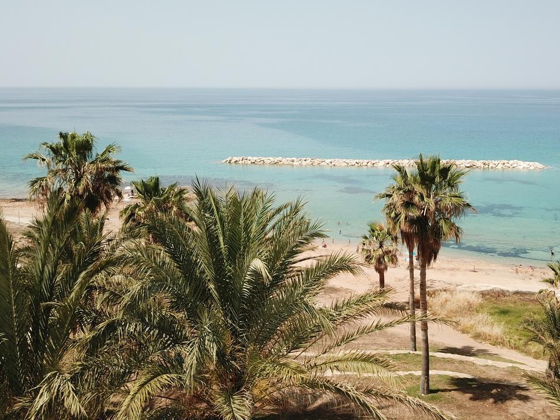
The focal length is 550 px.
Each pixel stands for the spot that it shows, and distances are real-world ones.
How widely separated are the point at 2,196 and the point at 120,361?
59.1 m

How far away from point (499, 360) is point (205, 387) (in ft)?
51.0

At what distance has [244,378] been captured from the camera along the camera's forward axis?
31.3 ft

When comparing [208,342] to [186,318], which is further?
[186,318]

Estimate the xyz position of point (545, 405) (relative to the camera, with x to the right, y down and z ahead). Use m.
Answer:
(7.78, 5.71, 16.03)

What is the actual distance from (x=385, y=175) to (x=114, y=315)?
238 ft

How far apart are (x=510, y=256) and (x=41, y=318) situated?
41669mm

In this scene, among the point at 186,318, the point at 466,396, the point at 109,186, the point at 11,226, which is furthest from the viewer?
the point at 11,226

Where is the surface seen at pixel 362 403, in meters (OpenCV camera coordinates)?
(1.30, 3.04, 8.63)

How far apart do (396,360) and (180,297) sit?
13059 millimetres

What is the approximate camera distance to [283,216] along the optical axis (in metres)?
10.7

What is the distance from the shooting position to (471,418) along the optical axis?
1528 cm

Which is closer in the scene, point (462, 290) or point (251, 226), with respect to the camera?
point (251, 226)

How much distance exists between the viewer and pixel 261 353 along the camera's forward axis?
32.9 ft

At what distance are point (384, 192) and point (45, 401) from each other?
1314cm

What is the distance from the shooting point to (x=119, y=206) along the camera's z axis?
54.7 m

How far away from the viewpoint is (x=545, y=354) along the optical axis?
21.4 meters

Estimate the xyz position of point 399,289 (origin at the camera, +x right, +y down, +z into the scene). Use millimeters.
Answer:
(7495, 5005, 34492)

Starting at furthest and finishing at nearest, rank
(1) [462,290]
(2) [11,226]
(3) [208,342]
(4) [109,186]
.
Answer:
(2) [11,226], (1) [462,290], (4) [109,186], (3) [208,342]

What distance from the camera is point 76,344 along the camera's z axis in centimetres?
936

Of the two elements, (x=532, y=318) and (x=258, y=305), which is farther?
(x=532, y=318)

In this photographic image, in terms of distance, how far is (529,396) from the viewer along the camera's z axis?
16677 millimetres

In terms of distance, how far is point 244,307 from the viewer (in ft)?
32.2
